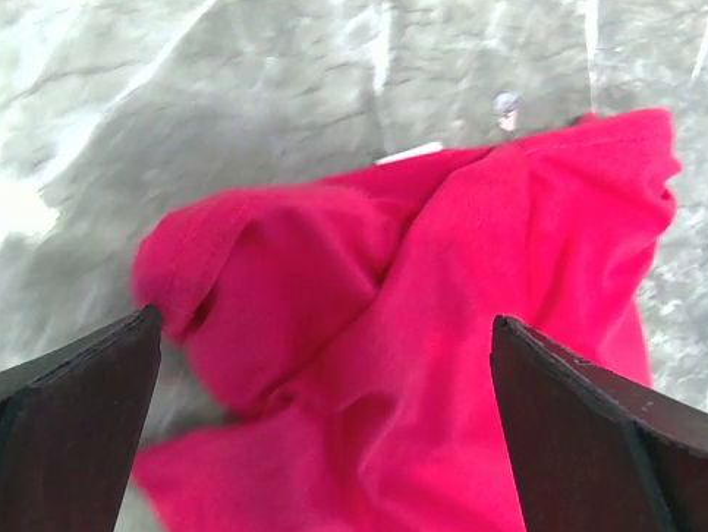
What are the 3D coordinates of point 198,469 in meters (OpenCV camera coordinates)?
(-0.050, 0.066, 0.185)

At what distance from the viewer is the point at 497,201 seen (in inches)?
8.05

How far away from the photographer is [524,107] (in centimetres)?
22.9

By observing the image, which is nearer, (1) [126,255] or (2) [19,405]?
(2) [19,405]

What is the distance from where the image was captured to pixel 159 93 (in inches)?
6.83

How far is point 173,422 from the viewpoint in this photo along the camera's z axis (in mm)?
186

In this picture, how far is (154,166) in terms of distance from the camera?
0.175 m

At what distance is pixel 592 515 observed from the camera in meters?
0.089

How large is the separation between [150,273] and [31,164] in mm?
46

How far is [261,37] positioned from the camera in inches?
7.24

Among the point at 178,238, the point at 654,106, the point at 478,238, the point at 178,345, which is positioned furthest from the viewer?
the point at 654,106

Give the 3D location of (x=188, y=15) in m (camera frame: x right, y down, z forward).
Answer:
(-0.051, -0.077, 0.174)

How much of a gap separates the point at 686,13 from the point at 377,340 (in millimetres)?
213

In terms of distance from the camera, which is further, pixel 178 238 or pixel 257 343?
pixel 257 343

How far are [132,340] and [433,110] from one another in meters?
0.137

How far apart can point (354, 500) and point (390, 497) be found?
0.013 metres

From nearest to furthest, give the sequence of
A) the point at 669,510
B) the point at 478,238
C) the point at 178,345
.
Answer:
the point at 669,510, the point at 178,345, the point at 478,238

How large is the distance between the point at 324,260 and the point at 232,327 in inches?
1.39

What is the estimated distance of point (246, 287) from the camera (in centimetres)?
17.5

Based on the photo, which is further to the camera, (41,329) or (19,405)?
(41,329)

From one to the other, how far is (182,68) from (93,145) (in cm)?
3.6

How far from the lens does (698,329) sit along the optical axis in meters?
0.286

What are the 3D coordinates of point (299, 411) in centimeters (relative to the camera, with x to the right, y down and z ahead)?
(-1.8, 4.8, 19.2)
